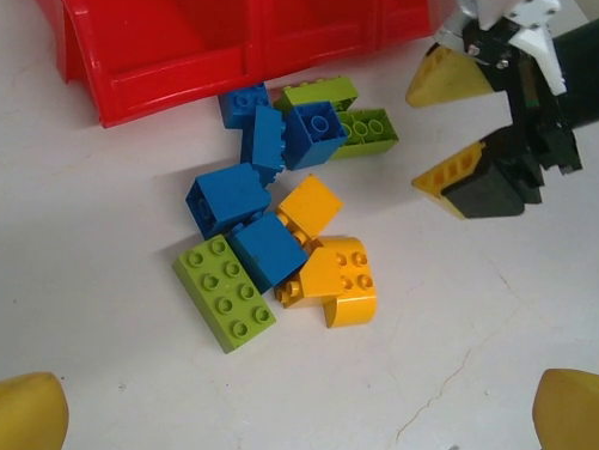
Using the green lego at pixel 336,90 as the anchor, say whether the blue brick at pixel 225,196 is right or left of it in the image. left
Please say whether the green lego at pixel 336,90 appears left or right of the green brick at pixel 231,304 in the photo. right
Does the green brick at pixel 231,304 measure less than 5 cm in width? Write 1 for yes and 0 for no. 1
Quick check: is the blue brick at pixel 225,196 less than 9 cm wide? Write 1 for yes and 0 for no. 1
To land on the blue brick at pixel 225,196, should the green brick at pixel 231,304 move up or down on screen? up
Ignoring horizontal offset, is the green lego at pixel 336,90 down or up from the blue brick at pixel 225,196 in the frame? up
